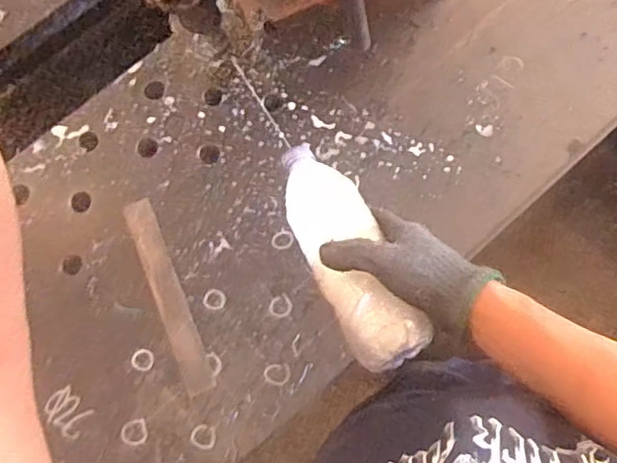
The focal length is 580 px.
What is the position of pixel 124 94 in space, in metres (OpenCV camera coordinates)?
(-0.219, -0.169, 0.754)

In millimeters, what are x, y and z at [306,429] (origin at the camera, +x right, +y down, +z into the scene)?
(1, 215, 653)

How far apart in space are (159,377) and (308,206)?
27.1 centimetres

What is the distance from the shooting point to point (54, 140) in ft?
2.483

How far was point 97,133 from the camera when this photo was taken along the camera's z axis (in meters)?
0.754

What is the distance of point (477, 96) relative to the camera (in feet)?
2.217

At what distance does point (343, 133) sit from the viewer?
69.5 cm

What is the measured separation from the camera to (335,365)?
2.145 ft

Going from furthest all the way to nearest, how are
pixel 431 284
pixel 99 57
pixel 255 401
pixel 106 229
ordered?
pixel 99 57
pixel 106 229
pixel 255 401
pixel 431 284

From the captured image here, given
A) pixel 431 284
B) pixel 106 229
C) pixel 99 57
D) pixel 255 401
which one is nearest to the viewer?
pixel 431 284

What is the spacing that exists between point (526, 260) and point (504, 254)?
6.5 centimetres

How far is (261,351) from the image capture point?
2.189ft

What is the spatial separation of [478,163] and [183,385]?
0.413m

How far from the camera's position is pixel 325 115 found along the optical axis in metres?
0.704

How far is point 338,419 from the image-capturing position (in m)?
0.657

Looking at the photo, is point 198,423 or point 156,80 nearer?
point 198,423

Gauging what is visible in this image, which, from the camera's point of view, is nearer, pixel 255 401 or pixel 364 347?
pixel 364 347

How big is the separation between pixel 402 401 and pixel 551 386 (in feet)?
0.881

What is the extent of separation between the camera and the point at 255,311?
675mm

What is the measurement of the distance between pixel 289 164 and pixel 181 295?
213mm

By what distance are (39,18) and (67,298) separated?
35.7 centimetres

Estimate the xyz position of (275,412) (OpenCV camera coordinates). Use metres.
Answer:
(-0.031, 0.195, 0.653)
